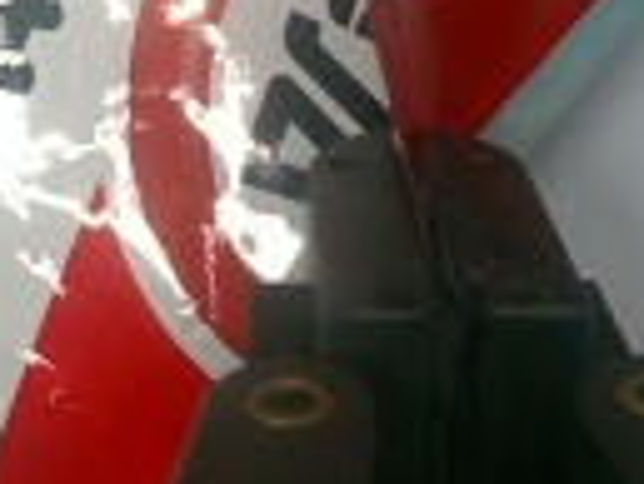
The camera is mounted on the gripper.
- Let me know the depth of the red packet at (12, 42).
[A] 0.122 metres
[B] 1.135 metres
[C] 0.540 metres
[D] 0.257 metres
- A
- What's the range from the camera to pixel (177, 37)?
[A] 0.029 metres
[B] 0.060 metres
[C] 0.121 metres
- C
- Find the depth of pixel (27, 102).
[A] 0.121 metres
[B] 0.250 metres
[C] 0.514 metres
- A
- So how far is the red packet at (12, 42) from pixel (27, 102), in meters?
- 0.007 metres
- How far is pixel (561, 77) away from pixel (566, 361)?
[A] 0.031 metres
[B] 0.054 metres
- A
